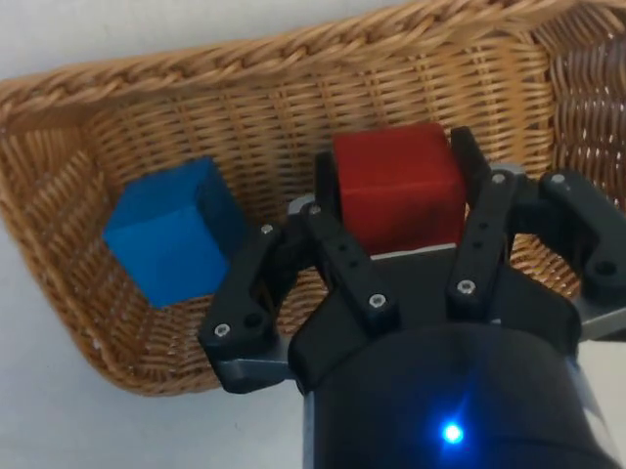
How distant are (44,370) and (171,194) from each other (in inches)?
8.72

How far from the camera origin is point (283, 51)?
0.775 feet

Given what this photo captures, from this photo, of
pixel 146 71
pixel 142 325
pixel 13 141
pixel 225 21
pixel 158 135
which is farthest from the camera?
pixel 142 325

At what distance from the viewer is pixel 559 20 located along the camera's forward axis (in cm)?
26.3

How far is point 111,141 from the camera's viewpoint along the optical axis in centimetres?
30.9

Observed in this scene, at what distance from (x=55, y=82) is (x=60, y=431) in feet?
1.088

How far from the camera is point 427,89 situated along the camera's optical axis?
0.971 feet

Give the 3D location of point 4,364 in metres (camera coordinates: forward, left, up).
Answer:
(0.426, 0.220, -0.085)

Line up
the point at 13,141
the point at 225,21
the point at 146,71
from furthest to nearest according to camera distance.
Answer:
the point at 225,21
the point at 13,141
the point at 146,71

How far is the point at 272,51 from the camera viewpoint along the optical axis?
0.236 meters

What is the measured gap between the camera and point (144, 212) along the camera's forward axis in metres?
0.282

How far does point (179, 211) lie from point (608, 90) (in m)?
0.199

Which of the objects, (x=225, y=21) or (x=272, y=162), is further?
(x=272, y=162)

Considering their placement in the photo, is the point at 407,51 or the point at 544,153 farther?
the point at 544,153

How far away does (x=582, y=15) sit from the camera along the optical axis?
24.9cm

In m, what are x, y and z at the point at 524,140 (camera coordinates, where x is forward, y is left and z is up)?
(0.311, -0.109, 0.055)

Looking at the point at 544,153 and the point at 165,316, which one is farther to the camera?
the point at 165,316

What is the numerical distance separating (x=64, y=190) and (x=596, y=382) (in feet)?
1.281

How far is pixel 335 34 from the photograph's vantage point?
0.759ft

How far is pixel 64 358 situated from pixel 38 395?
4.9 cm

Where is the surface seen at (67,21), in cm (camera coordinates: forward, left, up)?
(28.4, 11.7, 10.6)

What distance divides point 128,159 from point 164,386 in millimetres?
127

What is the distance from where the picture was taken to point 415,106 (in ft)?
0.984
